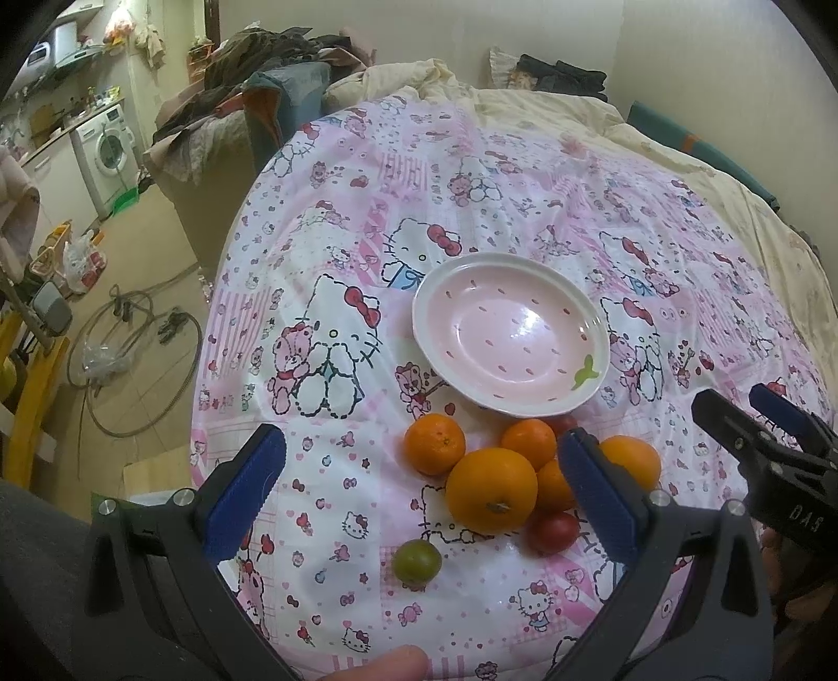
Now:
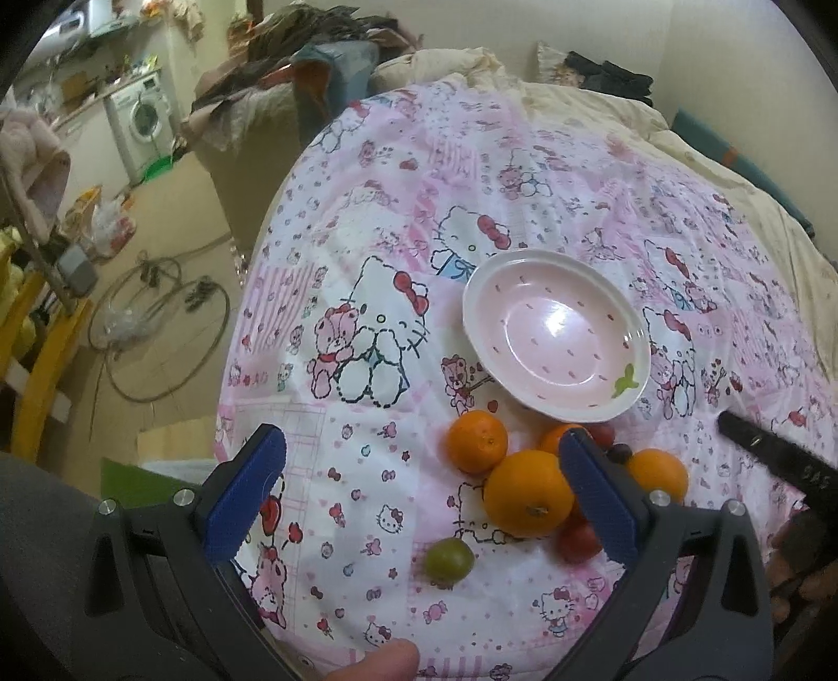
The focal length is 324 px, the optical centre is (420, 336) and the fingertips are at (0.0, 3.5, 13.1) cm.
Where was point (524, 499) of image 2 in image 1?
[486, 496]
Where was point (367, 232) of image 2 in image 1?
[319, 252]
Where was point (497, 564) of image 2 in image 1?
[468, 563]
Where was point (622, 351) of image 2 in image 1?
[580, 343]
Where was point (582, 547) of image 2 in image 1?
[554, 539]
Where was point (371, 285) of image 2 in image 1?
[323, 302]
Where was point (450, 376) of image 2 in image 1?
[404, 384]
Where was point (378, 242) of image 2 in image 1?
[329, 260]
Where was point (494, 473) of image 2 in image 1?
[453, 473]
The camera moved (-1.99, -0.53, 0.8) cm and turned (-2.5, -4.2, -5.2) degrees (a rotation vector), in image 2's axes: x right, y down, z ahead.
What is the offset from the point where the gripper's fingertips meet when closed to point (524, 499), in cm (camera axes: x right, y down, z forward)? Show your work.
In image 1: (486, 496)
Lens distortion: too large to triangulate
Depth ≈ 16.9 cm
Right of the camera ≈ 6.2 cm
Down from the camera ≈ 9.7 cm
Offset = (right, down, depth) − fingertips = (6.2, 9.7, 16.9) − (0.0, 3.5, 13.1) = (6.2, 6.2, 3.8) cm
Would the fingertips close on that exact spot? no
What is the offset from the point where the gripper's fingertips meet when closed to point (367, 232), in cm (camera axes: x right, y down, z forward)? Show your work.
In image 1: (319, 252)
Lens distortion: too large to triangulate
Depth ≈ 31.2 cm
Right of the camera ≈ -5.4 cm
Down from the camera ≈ -10.5 cm
Offset = (right, down, depth) − fingertips = (-5.4, -10.5, 31.2) − (0.0, 3.5, 13.1) = (-5.4, -14.0, 18.1) cm
Would the fingertips close on that exact spot? no
